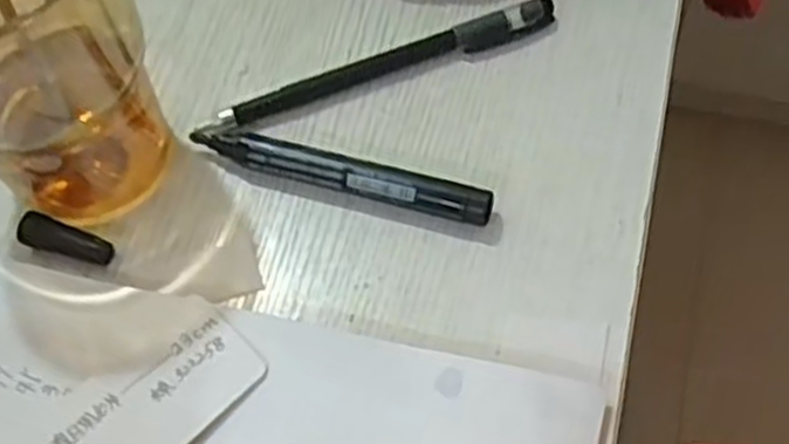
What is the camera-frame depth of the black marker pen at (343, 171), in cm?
33.8
